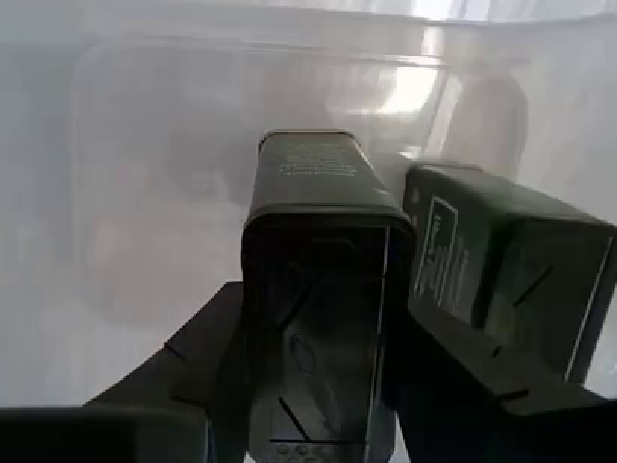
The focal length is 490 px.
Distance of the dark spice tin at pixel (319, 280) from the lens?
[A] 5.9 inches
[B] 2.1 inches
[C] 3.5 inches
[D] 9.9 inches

C

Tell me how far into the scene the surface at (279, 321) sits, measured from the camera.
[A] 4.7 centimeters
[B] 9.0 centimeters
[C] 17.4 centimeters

B

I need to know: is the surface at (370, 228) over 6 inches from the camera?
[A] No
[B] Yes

A

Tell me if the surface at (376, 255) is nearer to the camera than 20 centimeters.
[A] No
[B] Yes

B

